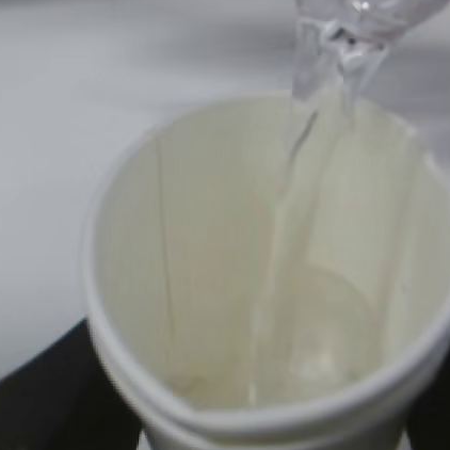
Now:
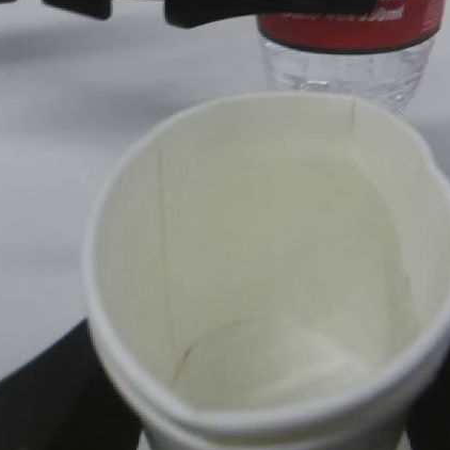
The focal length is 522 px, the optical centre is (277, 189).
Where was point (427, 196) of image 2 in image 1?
moved
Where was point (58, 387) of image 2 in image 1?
on the gripper
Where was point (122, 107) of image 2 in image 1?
[225, 38]
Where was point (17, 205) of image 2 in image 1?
[126, 128]
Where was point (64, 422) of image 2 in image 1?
on the gripper
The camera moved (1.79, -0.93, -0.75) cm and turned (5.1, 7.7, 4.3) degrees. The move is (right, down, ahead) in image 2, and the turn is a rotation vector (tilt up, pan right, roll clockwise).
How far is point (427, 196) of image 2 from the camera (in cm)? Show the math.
In image 1: it moved, so can't triangulate
Depth ≈ 10.0 cm
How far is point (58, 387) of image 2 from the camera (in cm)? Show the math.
In image 1: it moves with the camera, so can't triangulate
Depth ≈ 7.3 cm
